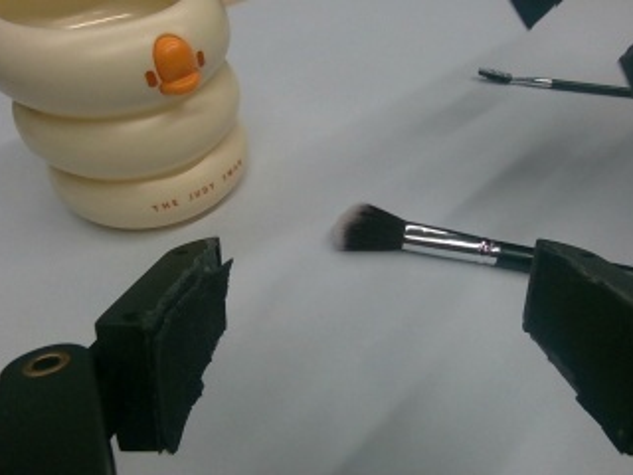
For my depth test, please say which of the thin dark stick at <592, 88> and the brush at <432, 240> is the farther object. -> The thin dark stick sits farther back.
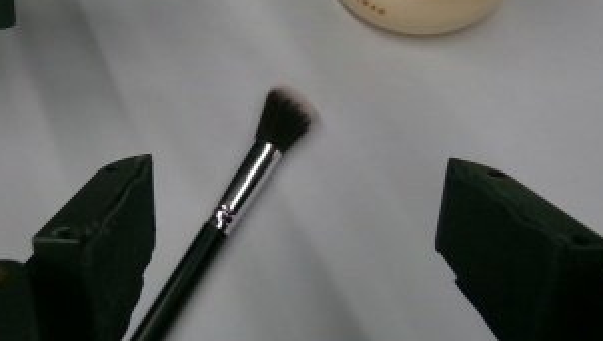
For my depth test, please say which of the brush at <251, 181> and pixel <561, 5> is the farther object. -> Pixel <561, 5> sits farther back.
